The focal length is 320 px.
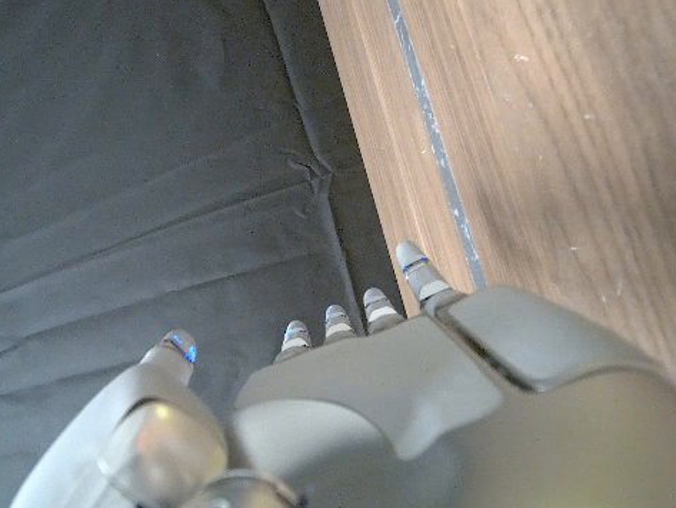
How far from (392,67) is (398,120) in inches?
1.75

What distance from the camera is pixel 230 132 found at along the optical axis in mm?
530

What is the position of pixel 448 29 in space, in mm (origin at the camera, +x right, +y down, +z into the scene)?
(66, -129, 217)

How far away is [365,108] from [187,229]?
0.327 m

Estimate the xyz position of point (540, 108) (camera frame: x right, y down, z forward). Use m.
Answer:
(0.089, -0.060, 0.163)

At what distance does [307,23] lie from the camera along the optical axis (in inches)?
22.00

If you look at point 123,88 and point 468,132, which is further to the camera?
point 123,88

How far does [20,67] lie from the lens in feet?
1.789

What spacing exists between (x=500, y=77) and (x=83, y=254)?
2.037 feet

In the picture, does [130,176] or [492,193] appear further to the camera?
[130,176]

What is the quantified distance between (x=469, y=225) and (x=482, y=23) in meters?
0.116

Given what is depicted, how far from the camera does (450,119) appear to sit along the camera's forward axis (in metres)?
0.240

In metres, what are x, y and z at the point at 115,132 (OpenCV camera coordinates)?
(-0.408, -0.205, 0.527)

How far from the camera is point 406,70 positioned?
288 mm

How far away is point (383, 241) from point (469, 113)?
306 mm

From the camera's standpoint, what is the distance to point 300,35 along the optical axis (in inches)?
21.89

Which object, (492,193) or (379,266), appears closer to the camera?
(492,193)

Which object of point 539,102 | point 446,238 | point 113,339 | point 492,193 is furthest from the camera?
point 113,339

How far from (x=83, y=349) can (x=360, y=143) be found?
1.824ft

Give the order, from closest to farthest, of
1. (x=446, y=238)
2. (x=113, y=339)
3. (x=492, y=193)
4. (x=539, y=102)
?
1. (x=539, y=102)
2. (x=492, y=193)
3. (x=446, y=238)
4. (x=113, y=339)

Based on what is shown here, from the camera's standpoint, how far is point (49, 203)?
1.663ft

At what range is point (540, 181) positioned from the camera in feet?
0.572

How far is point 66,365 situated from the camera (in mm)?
467
